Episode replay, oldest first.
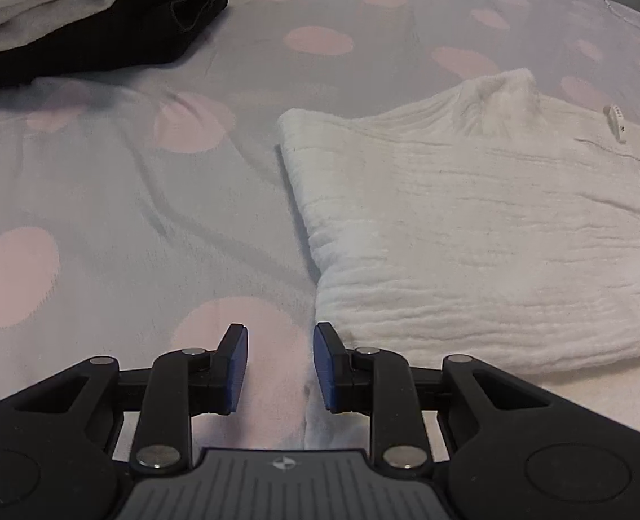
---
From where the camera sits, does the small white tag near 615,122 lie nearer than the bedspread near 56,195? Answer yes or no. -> No.
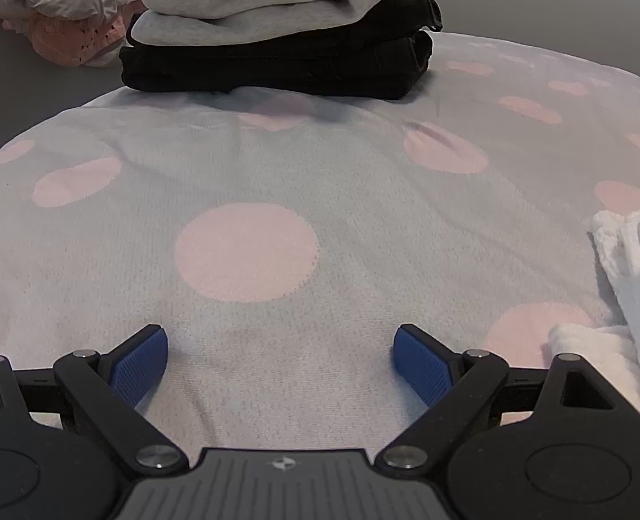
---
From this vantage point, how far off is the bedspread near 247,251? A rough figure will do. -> Approximately 0.20 m.
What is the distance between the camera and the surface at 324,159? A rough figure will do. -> Approximately 0.28 m.
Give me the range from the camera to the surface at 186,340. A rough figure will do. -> Approximately 0.15 m.
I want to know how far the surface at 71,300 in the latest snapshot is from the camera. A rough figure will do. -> Approximately 0.17 m.
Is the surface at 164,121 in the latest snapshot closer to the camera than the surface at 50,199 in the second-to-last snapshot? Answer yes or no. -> No.
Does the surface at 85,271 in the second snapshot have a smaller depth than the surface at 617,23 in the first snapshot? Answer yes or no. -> Yes.
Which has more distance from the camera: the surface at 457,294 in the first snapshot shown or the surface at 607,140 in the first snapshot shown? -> The surface at 607,140 in the first snapshot shown.
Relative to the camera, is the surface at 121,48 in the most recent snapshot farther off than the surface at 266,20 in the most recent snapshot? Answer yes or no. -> Yes.
